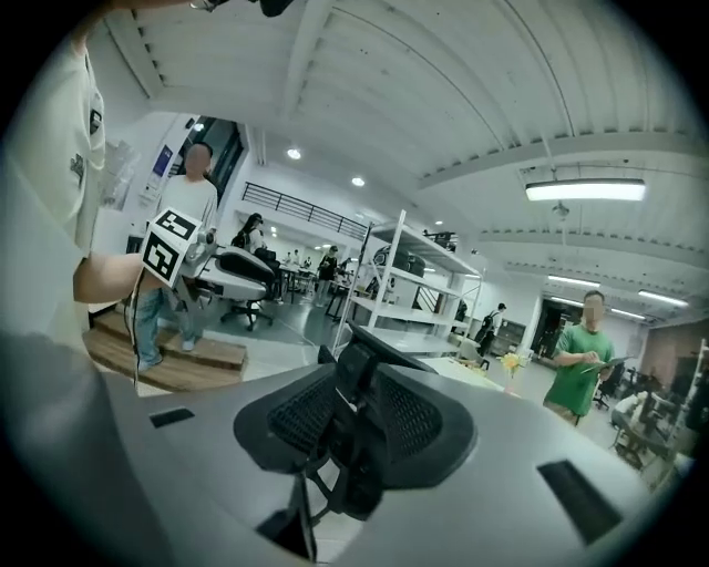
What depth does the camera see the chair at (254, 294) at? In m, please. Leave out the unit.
0.229
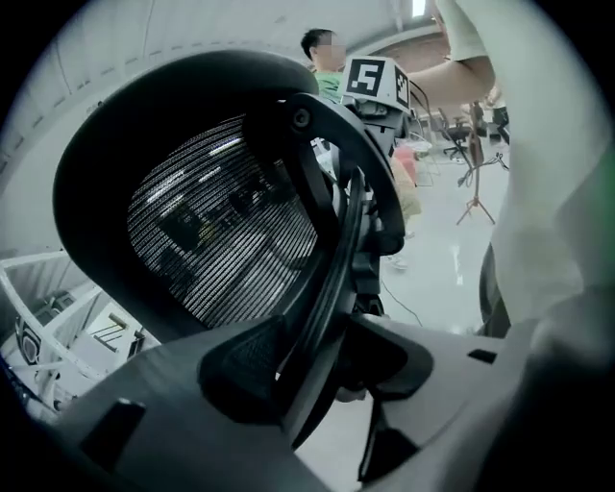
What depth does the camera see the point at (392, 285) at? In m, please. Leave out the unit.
1.080
